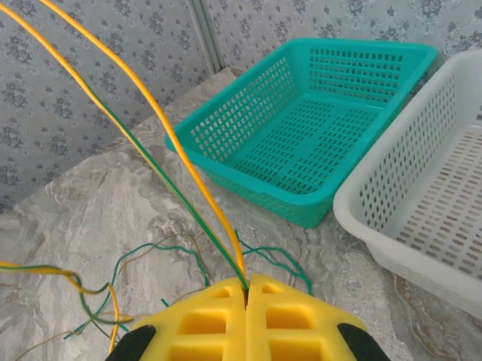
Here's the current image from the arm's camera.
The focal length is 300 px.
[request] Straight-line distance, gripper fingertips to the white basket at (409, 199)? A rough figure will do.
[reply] My estimate: 34cm.
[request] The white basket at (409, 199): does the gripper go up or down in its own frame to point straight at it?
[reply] Move down.
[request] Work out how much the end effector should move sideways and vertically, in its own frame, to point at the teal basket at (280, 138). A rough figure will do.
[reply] It's 7cm to the right and 8cm down in the gripper's frame.
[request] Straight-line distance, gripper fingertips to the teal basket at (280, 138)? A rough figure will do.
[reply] My estimate: 45cm.
